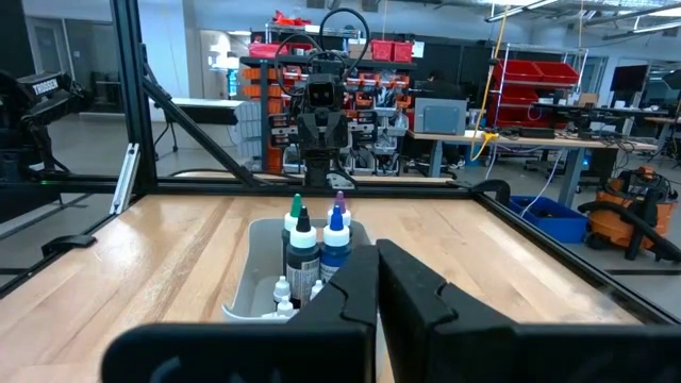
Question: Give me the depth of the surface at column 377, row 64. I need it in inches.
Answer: around 86.1 inches

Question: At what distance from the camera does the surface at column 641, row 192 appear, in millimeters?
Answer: around 2316 millimeters

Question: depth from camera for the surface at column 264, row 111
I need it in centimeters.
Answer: around 255.6 centimeters

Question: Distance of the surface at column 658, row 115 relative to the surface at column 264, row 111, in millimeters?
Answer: around 3942 millimeters

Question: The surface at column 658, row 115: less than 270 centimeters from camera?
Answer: no

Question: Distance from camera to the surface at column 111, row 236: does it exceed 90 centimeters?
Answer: no

